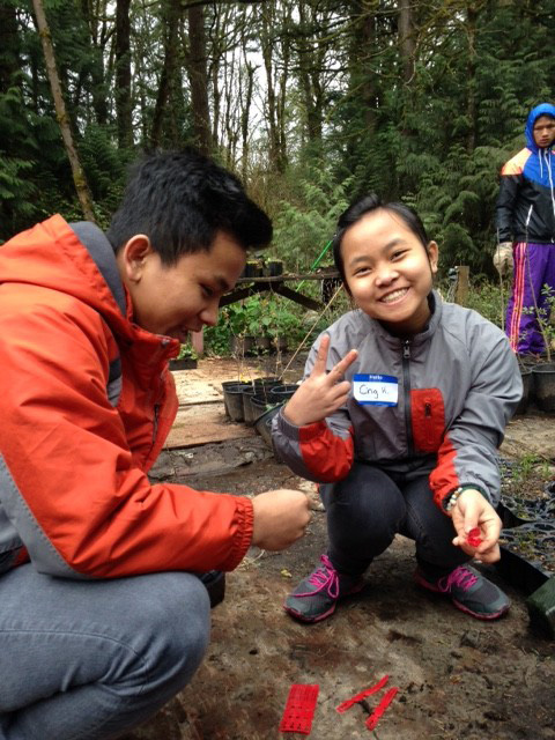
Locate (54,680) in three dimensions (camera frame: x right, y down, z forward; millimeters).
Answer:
(-381, 531, 999)

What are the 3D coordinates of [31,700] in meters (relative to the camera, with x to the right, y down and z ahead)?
(-0.43, 0.57, 1.01)

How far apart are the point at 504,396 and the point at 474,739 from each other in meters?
0.89

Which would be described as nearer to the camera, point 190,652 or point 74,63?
point 190,652

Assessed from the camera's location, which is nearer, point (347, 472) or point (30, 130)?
point (347, 472)

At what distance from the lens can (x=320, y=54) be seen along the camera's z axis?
39.0 feet

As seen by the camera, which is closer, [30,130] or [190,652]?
[190,652]

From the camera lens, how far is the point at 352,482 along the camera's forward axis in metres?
1.74

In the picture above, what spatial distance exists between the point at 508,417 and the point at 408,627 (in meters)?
0.69

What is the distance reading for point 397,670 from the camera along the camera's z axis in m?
1.53

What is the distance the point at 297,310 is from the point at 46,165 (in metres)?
5.49

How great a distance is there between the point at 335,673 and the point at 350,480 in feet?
1.70

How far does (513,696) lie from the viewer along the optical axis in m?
1.42

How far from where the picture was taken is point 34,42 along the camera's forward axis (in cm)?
934

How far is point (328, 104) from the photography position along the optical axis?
14.5 meters

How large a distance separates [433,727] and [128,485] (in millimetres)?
932

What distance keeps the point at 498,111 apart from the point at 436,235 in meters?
1.96

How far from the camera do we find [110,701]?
40.1 inches

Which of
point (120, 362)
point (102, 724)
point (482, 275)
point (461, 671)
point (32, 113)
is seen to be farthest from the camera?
point (32, 113)

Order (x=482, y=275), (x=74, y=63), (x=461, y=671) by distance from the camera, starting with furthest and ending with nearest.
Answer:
(x=74, y=63), (x=482, y=275), (x=461, y=671)

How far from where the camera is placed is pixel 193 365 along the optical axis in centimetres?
615

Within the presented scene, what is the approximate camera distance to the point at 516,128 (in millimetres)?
8094

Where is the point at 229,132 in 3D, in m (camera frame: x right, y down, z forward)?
(-1.52, -7.54, 18.55)
